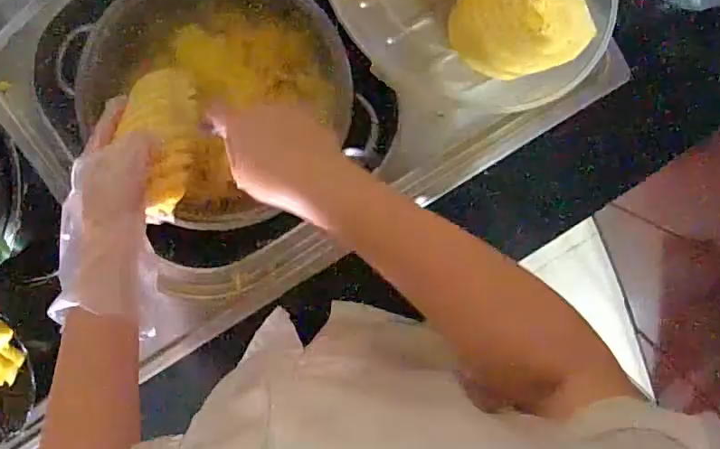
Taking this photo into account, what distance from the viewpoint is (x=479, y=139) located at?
47.5 cm

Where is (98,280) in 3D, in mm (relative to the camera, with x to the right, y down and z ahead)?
(-185, 37, 365)

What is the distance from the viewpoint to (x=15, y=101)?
0.46m

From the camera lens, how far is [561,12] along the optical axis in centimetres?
31.9

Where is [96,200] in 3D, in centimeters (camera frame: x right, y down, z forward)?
(-19.3, -2.3, 38.4)

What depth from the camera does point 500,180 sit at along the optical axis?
18.86 inches

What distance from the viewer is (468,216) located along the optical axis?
0.48m

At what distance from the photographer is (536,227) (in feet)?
1.60

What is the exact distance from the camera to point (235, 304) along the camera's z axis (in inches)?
19.47

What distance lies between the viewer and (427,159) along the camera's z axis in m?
0.48

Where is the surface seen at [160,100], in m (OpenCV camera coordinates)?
(-0.171, -0.116, 0.469)

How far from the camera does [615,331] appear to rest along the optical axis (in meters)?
1.32
